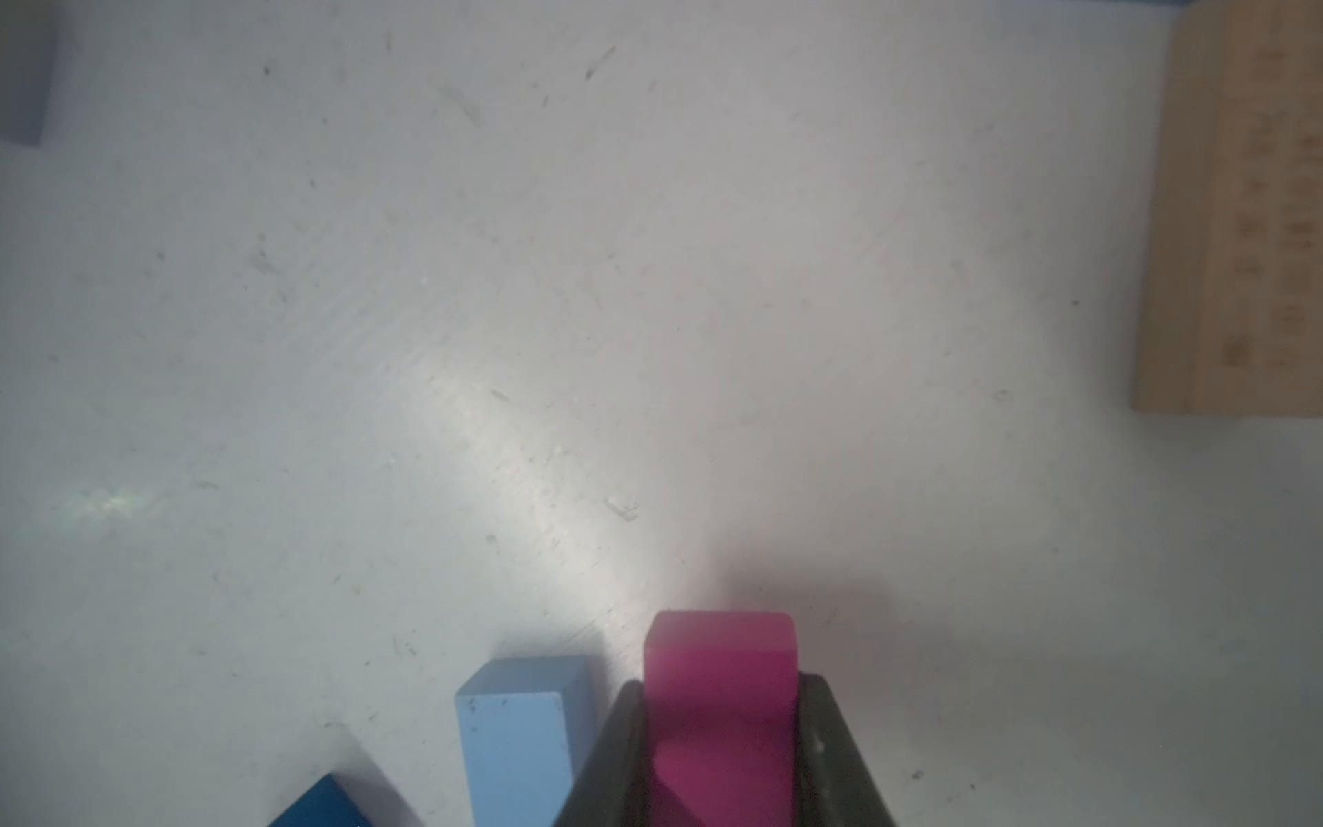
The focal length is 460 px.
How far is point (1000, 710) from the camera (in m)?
0.106
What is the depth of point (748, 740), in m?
0.078
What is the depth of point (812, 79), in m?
0.097
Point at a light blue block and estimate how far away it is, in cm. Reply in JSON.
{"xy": [526, 708], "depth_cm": 10.3}
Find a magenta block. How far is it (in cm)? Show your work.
Location: (719, 659)
Edge pixels: (648, 719), (794, 719)
Apparent size = 794 - 648 = 146 px
Physical size ≈ 2.5 cm
Distance from the camera = focal length * physical size / apparent size = 460 * 2.5 / 146 = 7.9 cm
